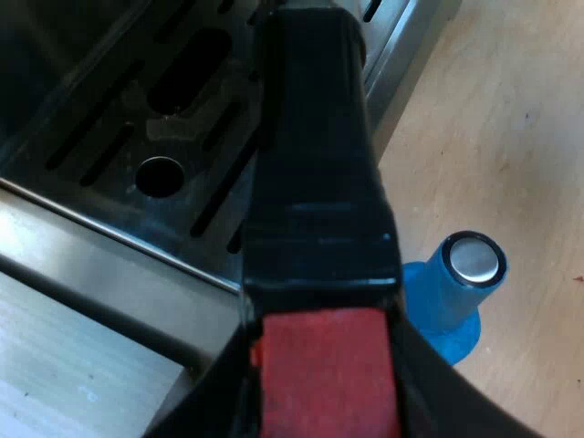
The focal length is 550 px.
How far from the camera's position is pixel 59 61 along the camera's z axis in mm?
232

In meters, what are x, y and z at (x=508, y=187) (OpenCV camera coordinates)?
(0.113, -0.025, 0.301)

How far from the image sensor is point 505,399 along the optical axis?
24.7 centimetres

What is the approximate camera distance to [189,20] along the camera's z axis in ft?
0.845

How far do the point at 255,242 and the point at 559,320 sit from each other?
0.221 m

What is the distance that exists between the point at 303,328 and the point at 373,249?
0.060 ft

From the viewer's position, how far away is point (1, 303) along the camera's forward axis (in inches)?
7.56

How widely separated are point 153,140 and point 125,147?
0.011m

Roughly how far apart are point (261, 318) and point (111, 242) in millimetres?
130

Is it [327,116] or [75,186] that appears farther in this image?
[75,186]

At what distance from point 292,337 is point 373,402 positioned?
1.6cm

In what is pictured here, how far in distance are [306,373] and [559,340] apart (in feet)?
0.714

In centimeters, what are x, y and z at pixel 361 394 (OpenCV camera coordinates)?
(0.9, 2.4, 8.3)

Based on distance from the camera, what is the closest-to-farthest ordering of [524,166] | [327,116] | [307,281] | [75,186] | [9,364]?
[307,281]
[327,116]
[9,364]
[75,186]
[524,166]

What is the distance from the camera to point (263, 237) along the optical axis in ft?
0.313

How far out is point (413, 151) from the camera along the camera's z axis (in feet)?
1.006

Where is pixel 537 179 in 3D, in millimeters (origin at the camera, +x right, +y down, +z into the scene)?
(131, -30, 306)

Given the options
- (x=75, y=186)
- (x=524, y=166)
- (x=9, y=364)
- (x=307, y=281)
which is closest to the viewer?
(x=307, y=281)

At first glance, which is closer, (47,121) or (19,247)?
(19,247)

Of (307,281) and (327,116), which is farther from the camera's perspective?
(327,116)

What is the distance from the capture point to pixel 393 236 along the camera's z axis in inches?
3.77

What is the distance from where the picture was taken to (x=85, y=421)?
0.177 meters

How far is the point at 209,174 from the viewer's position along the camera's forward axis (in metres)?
0.219
